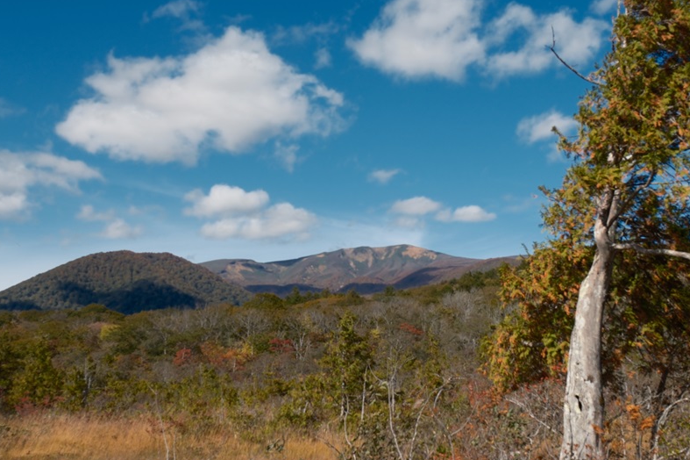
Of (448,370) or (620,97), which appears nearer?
(620,97)

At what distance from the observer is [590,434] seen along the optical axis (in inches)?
203

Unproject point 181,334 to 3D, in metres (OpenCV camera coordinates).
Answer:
(-17.26, 11.15, 55.07)

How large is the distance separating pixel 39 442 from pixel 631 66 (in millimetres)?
12507

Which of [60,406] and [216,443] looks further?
[60,406]

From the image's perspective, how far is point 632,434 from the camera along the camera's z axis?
5841mm

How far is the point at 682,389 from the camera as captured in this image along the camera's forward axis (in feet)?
21.4

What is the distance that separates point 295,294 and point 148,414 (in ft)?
215

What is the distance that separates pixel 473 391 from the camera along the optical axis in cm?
883

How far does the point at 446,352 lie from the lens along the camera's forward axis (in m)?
33.1

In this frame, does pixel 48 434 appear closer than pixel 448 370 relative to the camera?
Yes

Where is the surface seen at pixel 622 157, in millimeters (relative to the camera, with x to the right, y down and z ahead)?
(3192, -828, 5559)

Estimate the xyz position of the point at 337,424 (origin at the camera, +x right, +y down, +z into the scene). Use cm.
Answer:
(-16, 441, 1157)

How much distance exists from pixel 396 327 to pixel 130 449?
39728 millimetres

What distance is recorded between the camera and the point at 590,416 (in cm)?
522

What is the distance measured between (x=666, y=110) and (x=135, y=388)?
80.6 ft

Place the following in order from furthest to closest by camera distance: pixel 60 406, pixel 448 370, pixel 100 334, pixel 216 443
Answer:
1. pixel 100 334
2. pixel 60 406
3. pixel 448 370
4. pixel 216 443

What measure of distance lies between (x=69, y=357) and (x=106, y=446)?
121 feet

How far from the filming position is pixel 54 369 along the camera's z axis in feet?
78.8

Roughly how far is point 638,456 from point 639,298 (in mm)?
2589

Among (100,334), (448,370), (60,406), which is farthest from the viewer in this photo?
(100,334)

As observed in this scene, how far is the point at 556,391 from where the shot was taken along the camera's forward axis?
23.9ft

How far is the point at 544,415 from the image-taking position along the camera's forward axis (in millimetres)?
5932
